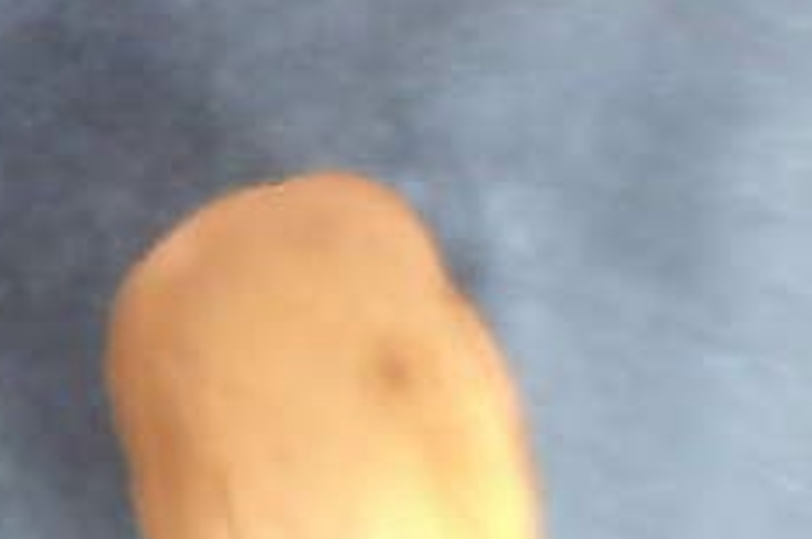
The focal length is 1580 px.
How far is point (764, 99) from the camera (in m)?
0.335
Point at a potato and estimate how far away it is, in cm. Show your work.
Pixel: (320, 428)
Edges: (140, 529), (526, 443)
Span in the image = sqrt((526 - 140)**2 + (529 - 443)**2) = 395 px
Physical span ~ 5.9 cm
Depth = focal length * physical span / span in the image = 1580 * 5.9 / 395 = 23.6 cm
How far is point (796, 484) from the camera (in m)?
0.327
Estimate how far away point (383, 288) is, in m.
0.234
